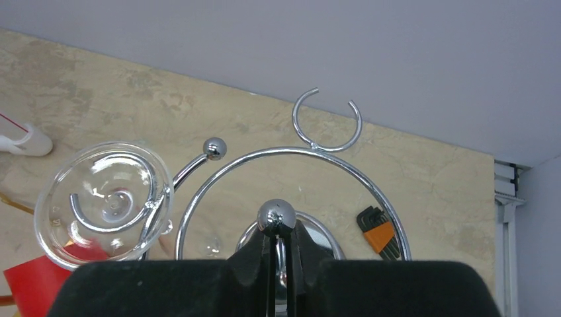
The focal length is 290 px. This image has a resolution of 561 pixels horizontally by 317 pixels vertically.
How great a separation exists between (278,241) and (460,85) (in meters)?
0.360

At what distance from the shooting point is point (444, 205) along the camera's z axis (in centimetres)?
42.1

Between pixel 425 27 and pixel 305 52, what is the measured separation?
14.5 cm

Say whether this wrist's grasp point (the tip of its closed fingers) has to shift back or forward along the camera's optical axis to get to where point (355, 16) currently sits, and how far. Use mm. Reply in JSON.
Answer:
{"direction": "forward", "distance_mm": 168}

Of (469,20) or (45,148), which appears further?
(45,148)

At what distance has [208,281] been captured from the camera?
32mm

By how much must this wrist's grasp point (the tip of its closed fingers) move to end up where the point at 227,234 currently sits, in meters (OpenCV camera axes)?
(-0.078, 0.074, 0.247)

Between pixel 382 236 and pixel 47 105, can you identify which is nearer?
pixel 382 236

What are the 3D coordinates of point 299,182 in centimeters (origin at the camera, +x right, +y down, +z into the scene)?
(2.0, 3.0, 42.9)

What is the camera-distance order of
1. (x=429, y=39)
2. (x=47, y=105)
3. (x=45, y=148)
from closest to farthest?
(x=429, y=39) < (x=45, y=148) < (x=47, y=105)

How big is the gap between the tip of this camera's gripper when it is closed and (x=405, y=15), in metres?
0.268

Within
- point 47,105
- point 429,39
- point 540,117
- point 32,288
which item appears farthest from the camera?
point 47,105

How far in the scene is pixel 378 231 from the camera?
1.291 ft

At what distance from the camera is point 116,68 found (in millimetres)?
501

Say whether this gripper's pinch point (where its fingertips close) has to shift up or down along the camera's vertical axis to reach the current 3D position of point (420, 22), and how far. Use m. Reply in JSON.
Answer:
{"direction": "up", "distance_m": 0.174}

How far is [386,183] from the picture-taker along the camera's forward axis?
43.2 cm

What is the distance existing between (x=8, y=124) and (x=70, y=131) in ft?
0.289

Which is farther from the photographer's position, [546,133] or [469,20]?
[546,133]

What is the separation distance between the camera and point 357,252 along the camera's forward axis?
1.285 ft

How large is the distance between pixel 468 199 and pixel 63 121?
64.2cm

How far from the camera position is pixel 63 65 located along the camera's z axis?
1.641 feet

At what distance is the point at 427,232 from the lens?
0.405 meters

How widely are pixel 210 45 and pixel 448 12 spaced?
30.7 cm

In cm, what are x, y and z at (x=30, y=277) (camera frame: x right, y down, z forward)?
(-23.4, 10.6, 26.1)

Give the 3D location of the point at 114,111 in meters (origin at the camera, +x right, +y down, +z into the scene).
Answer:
(-0.281, -0.083, 0.466)

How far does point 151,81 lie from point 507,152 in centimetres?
59.5

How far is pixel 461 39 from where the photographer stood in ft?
0.997
